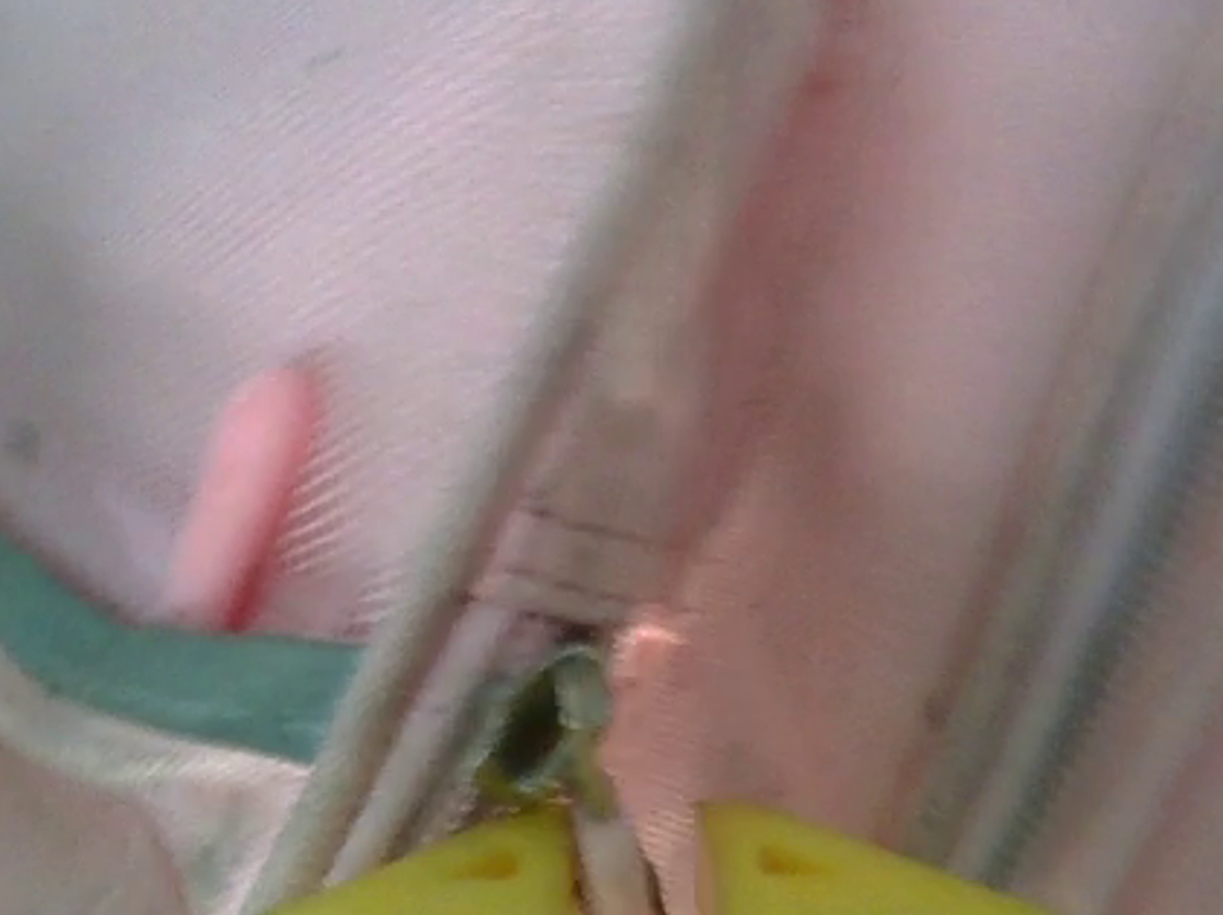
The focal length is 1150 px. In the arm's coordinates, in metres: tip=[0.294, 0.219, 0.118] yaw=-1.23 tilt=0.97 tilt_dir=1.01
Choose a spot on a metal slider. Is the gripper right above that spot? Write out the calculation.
Metal slider: pixel (550, 721)
Spot straight below the gripper: (851, 830)
Error right in the picture ≈ -0.008 m
Error up in the picture ≈ 0.011 m
Picture right, in the arm's axes = (cos(yaw), sin(yaw)) = (cos(-1.23), sin(-1.23)) = (0.334, -0.942)
Picture up, in the arm's axes = (-sin(yaw), cos(yaw)) = (0.942, 0.334)
Move = error right × picture right + error up × picture up = -0.008 × (0.334, -0.942) + 0.011 × (0.942, 0.334) = (0.008, 0.011) m
Goal = tip + move = (0.294, 0.219) + (0.008, 0.011) = (0.302, 0.230) m
Distance to move = √(0.008² + 0.011²) = 0.014 m
Lined up (within 0.02 m)? 0.014 < 0.02, so yes
